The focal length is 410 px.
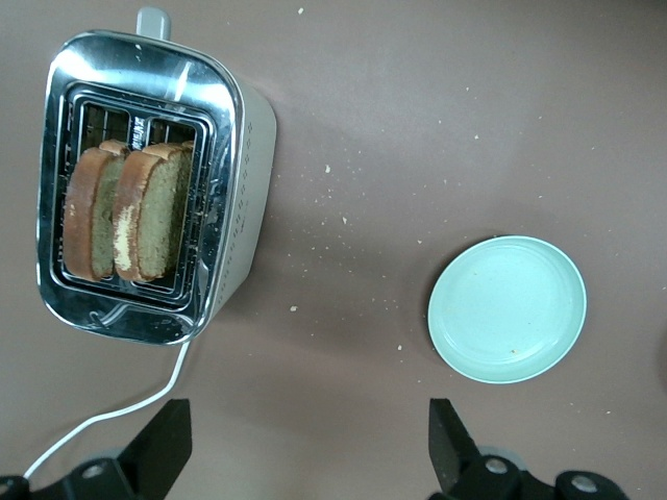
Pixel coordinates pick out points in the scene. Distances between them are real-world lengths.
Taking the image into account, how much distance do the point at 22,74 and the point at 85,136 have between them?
0.258m

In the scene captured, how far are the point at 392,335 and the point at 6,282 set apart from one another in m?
0.516

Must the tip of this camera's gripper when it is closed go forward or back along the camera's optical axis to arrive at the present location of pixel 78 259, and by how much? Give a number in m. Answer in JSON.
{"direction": "forward", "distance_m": 0.122}

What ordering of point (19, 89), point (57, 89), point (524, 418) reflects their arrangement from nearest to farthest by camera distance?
point (57, 89) < point (19, 89) < point (524, 418)

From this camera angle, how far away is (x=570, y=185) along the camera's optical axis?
489 mm

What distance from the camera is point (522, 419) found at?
0.568m

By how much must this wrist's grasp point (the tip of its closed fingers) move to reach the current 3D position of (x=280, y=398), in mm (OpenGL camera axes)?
(-68, -140, -401)

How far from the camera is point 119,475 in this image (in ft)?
0.334

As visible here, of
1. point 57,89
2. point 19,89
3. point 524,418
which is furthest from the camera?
point 524,418

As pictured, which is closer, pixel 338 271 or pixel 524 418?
pixel 338 271

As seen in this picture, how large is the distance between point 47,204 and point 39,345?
33.5 centimetres

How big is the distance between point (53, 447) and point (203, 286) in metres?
0.462

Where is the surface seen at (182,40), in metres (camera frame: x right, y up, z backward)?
(-0.176, 0.246, -0.459)

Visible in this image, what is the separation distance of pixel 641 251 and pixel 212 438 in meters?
0.633

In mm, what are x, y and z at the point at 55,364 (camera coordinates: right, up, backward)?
(-392, -153, -558)

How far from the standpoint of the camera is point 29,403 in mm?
573

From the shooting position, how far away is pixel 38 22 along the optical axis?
1.498 feet

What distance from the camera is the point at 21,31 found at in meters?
0.459

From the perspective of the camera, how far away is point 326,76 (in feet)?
1.528

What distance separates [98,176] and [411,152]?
334 millimetres

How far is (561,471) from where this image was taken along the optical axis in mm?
587

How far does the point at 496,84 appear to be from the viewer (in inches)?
18.28

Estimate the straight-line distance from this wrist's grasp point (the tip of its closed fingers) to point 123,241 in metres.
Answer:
0.192

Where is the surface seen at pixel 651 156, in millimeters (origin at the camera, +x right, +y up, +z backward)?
(378, 117, -480)

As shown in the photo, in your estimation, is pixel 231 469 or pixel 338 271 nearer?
pixel 338 271

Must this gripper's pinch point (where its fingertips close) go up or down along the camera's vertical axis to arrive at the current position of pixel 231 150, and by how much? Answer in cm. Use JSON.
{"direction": "up", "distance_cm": 14.3}
